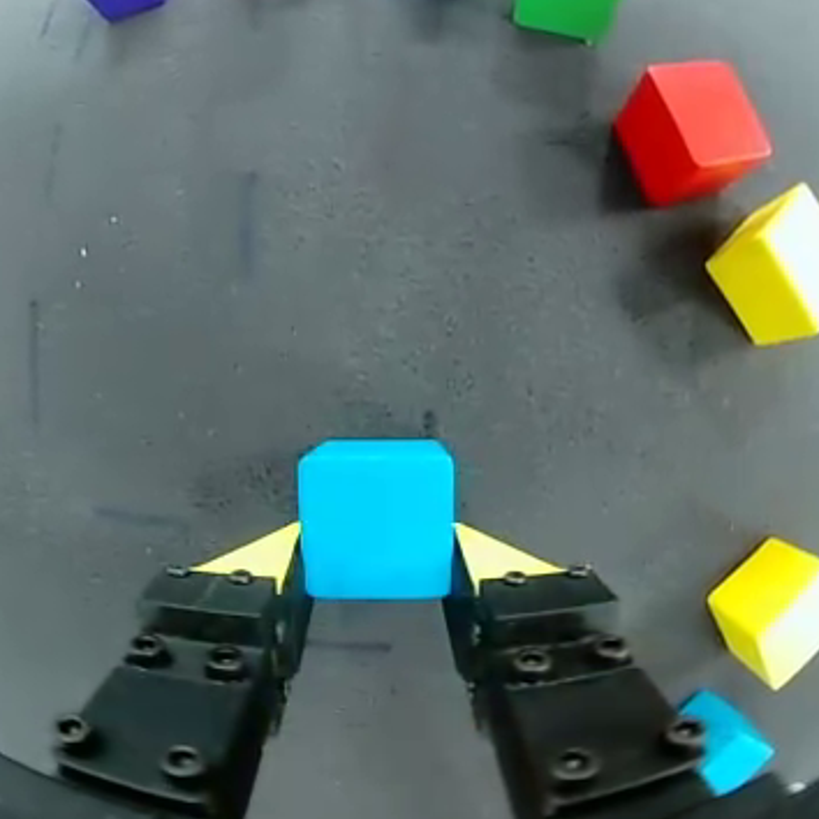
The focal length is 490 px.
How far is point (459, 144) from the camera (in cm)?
12.9
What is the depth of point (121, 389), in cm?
13.5
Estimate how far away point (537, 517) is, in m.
0.119
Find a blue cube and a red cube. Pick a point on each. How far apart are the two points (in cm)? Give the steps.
Blue cube: at (378, 498), depth ≈ 9.3 cm
Red cube: at (690, 133), depth ≈ 9.3 cm
Difference in the image plane ≈ 11.3 cm
Depth difference = 9.3 - 9.3 = 0.0 cm
Distance = √(difference in the image plane² + depth difference²) = √(11.3² + 0.0²) = 11.3 cm
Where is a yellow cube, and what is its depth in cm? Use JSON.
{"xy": [783, 271], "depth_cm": 8.8}
